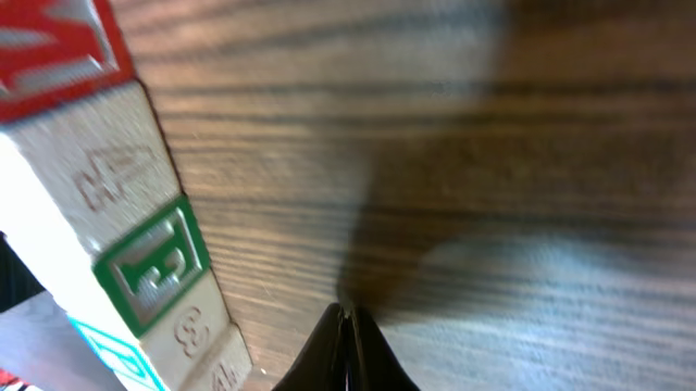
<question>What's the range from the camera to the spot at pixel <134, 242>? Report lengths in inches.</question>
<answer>3.3 inches.</answer>
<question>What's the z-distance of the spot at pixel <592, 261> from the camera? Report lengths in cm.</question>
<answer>6.2 centimeters.</answer>
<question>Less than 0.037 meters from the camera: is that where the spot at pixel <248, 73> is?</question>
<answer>No.</answer>
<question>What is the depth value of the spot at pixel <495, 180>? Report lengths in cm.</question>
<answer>6.1 centimeters.</answer>
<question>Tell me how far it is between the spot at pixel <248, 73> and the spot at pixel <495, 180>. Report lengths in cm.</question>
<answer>5.0 centimeters.</answer>
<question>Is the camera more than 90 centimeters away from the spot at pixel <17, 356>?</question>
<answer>No.</answer>
